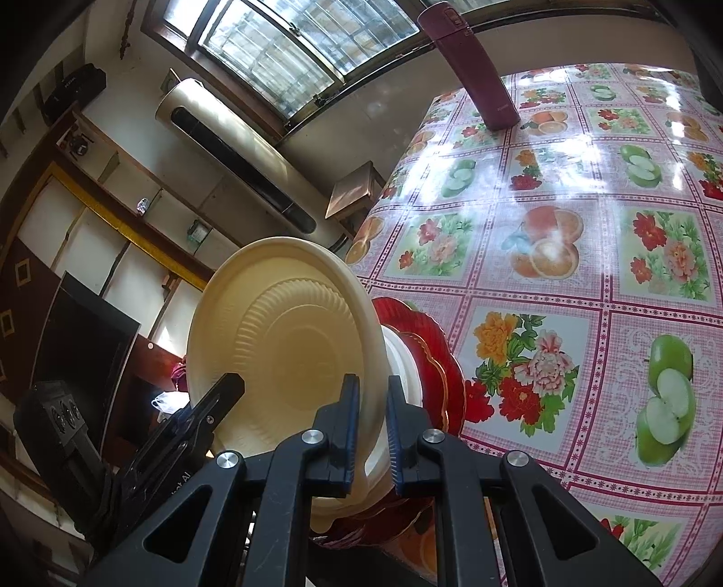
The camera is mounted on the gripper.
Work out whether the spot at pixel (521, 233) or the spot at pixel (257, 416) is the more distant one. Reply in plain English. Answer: For the spot at pixel (521, 233) versus the spot at pixel (257, 416), the deeper object is the spot at pixel (521, 233).
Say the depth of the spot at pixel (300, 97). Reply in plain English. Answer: The camera sees the spot at pixel (300, 97) at a depth of 1.410 m.
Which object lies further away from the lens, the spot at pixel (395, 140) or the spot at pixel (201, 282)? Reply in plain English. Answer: When the spot at pixel (395, 140) and the spot at pixel (201, 282) are compared by camera distance, the farther is the spot at pixel (201, 282).
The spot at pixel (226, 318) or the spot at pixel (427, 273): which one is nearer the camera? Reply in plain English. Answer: The nearer to the camera, of the spot at pixel (226, 318) and the spot at pixel (427, 273), is the spot at pixel (226, 318).
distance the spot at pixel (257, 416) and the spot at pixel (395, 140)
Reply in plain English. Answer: The distance of the spot at pixel (257, 416) from the spot at pixel (395, 140) is about 1.636 m.
